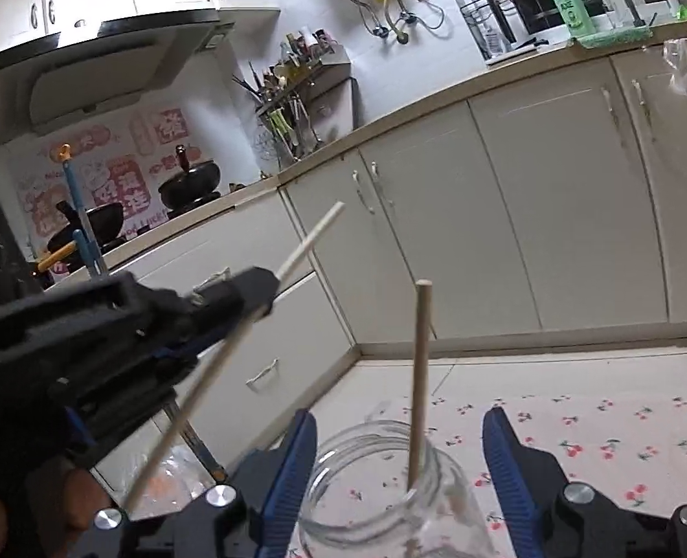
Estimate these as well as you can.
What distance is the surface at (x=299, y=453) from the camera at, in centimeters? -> 10.0 cm.
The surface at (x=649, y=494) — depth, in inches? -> 6.3 in.
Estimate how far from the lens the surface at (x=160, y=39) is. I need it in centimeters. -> 123.8 cm.
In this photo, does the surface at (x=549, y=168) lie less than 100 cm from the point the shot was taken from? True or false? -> True.
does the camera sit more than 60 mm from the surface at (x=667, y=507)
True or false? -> True.
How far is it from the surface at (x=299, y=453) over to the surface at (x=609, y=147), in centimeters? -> 91.1 cm.
